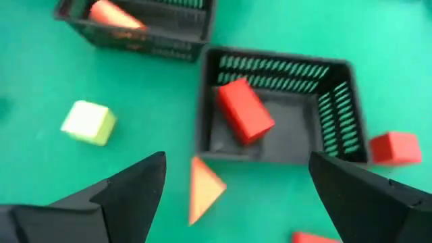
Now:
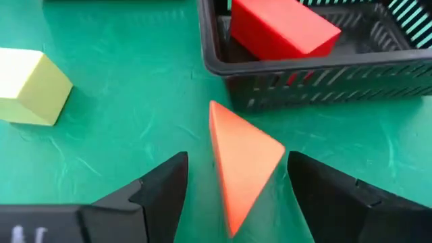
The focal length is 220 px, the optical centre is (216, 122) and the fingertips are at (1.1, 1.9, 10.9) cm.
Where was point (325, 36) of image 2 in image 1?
[262, 127]
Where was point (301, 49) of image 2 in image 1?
[247, 134]
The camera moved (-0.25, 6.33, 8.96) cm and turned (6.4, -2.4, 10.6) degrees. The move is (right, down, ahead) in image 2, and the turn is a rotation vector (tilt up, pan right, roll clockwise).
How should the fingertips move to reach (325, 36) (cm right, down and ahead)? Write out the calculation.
Match in image 1: (262, 127)
Lens distortion: small
Corrected for the turn = (262, 127) rotated by (-6.4, 2.4, -10.6) degrees = (274, 142)
Shift in y = 142 − 36 = 106 px
Pixels from centre = 142 − 122 = 20 px
Depth = (focal length × move down − pixels from centre × move ahead) ÷ shift = (220 × 6.33 − 20 × 8.96) ÷ 106 = (1392.6 − 179.2) ÷ 106 = 1213.4 ÷ 106 = 11.4 cm
Right of the camera = (x − centre x) × depth ÷ focal length = (325 − 216) × 11.4 ÷ 220 = 5.6 cm
Down from the camera = (y − centre y) × depth ÷ focal length = (36 − 122) × 11.4 ÷ 220 = -4.5 cm
From the fingertips = (right, down, depth) − fingertips = (5.6, -4.5, 11.4) − (1.1, 1.9, 10.9) = (4.5, -6.4, 0.5) cm
Between the fingers? no
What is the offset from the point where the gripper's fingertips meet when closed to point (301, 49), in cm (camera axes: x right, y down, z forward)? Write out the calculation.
Match in image 1: (247, 134)
Lens distortion: small
Corrected for the turn = (247, 134) rotated by (-6.4, 2.4, -10.6) degrees = (261, 152)
Shift in y = 152 − 49 = 103 px
Pixels from centre = 152 − 122 = 30 px
Depth = (focal length × move down − pixels from centre × move ahead) ÷ shift = (220 × 6.33 − 30 × 8.96) ÷ 103 = (1392.6 − 268.8) ÷ 103 = 1123.8 ÷ 103 = 10.9 cm
Right of the camera = (x − centre x) × depth ÷ focal length = (301 − 216) × 10.9 ÷ 220 = 4.2 cm
Down from the camera = (y − centre y) × depth ÷ focal length = (49 − 122) × 10.9 ÷ 220 = -3.6 cm
From the fingertips = (right, down, depth) − fingertips = (4.2, -3.6, 10.9) − (1.1, 1.9, 10.9) = (3.1, -5.5, 0.0) cm
Between the fingers? no
